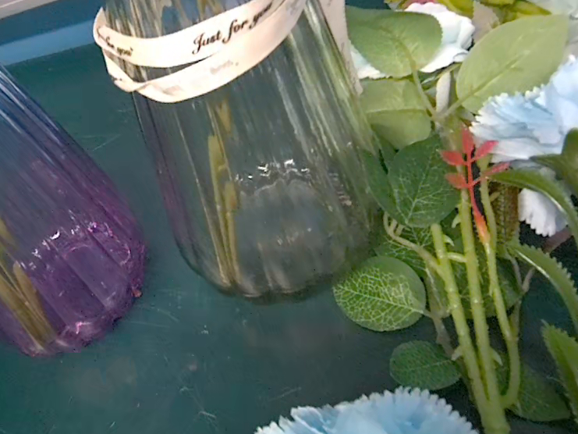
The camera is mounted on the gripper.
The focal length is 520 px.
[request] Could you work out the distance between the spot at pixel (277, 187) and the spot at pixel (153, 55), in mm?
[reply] Around 72 mm, point to point.
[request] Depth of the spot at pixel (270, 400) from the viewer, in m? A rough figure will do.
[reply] That's 0.24 m.
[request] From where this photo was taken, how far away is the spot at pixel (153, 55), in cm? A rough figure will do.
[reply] Close to 18 cm.
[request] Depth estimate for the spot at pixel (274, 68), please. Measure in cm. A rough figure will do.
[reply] I'd say 19 cm.
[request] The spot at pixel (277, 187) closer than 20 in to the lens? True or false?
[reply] True.
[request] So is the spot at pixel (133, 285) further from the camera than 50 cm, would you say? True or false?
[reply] False.
